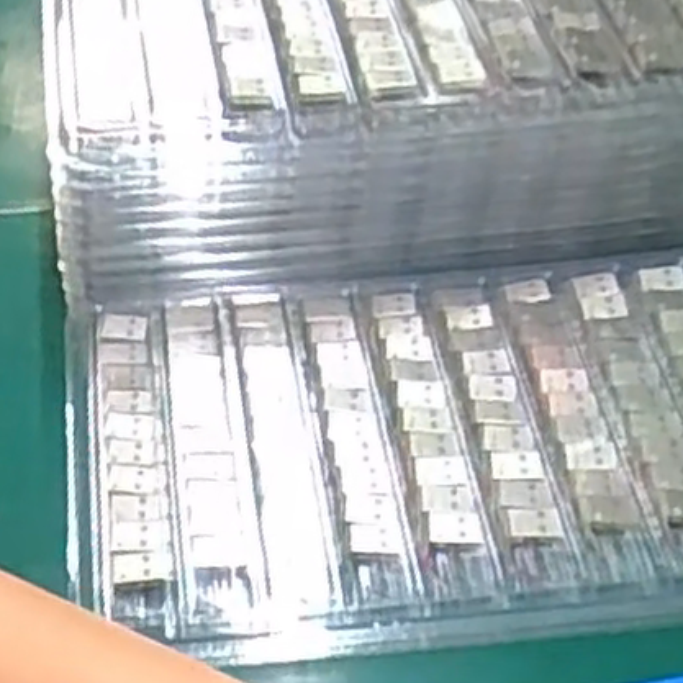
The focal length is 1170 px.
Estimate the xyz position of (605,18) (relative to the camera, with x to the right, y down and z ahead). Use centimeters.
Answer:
(10.7, -13.2, 50.4)

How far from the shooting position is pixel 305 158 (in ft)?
1.49

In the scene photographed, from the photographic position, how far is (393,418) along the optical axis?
1.479 ft

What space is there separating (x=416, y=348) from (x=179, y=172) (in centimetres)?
11.7

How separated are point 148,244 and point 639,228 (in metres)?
0.21

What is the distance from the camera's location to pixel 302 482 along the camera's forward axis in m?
0.43

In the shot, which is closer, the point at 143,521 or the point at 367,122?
the point at 143,521

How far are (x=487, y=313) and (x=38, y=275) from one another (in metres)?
0.20

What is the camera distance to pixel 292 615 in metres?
0.39

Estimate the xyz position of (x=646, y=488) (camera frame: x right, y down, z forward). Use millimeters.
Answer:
(109, 54, 430)

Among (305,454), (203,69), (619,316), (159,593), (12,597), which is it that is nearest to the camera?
(12,597)

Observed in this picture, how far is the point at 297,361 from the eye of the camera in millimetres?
468

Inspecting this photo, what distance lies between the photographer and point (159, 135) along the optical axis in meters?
0.46

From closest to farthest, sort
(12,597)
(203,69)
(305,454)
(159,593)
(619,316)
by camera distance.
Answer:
(12,597), (159,593), (305,454), (619,316), (203,69)

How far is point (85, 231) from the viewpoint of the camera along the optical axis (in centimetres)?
46.4

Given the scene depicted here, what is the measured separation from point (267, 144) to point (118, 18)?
160mm

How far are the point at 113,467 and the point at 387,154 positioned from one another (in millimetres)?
159

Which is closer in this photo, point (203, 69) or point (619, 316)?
point (619, 316)

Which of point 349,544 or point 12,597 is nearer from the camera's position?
point 12,597

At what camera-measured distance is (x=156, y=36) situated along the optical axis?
0.58m

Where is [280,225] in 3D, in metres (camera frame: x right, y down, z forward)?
(-0.025, -0.047, 0.478)

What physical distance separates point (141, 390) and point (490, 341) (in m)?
0.14

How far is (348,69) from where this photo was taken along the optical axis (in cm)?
47.8
